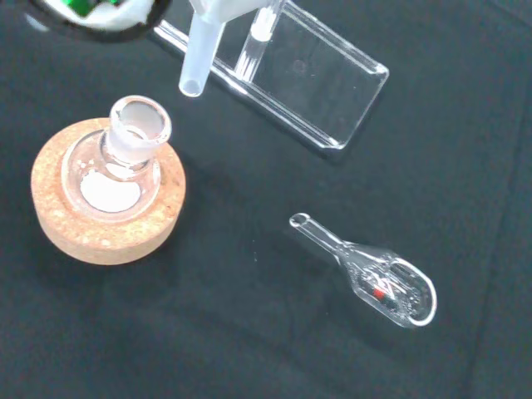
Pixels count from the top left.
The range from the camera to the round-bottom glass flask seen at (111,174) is 0.26 m.
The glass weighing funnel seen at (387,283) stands 0.03 m high.
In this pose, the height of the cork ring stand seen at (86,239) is 0.03 m.
